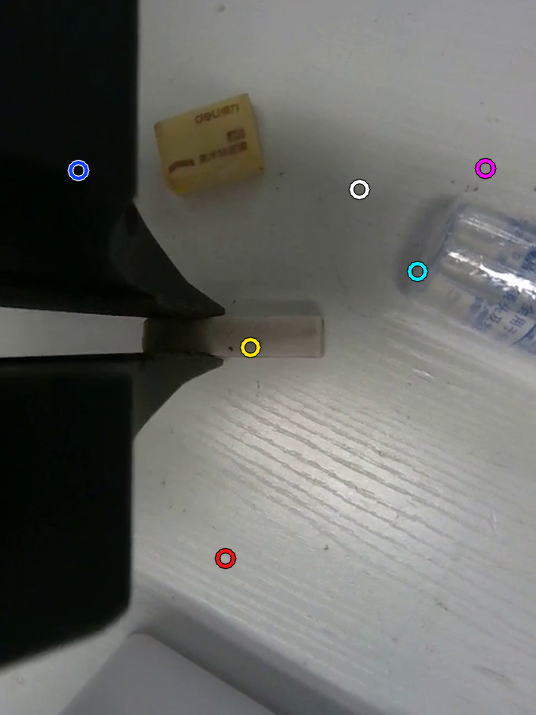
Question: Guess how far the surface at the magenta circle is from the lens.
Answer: It's about 0.134 meters away.

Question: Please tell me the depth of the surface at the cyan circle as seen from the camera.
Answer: Depth: 0.131 meters.

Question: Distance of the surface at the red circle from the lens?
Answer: Close to 0.149 meters.

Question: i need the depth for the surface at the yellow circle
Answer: 0.133 meters from the camera.

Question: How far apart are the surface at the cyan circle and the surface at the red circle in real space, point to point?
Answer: Straight line: 0.112 meters.

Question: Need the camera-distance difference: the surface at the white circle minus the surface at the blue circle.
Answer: 0.107 meters behind.

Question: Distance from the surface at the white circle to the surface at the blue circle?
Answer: 0.122 meters or so.

